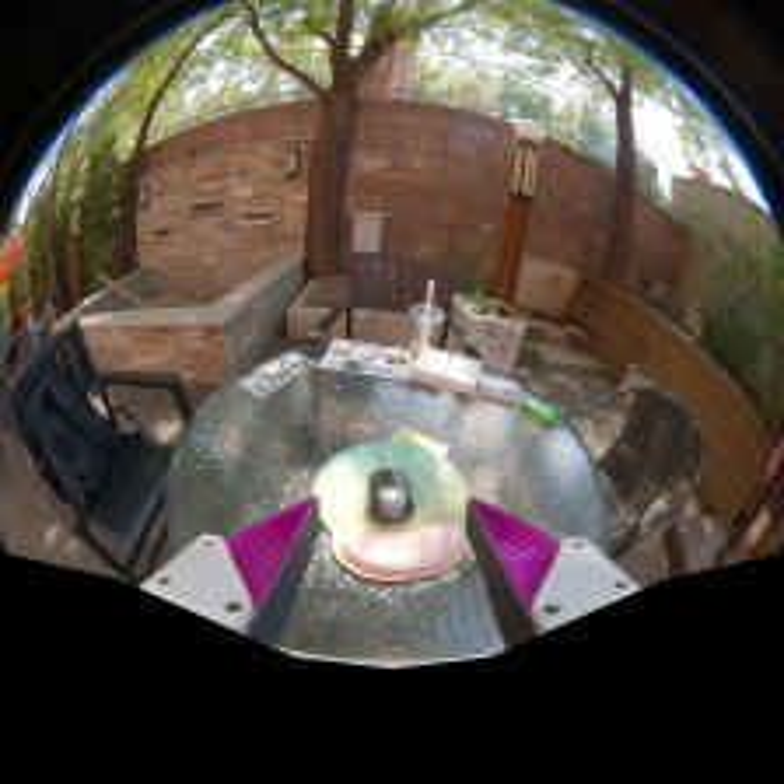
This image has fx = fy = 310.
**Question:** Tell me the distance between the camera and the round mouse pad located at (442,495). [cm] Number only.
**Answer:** 44.0

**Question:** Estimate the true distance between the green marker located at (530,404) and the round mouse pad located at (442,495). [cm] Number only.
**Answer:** 33.6

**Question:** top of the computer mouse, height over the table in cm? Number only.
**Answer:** 4.1

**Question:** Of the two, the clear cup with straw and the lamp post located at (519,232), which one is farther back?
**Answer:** lamp post

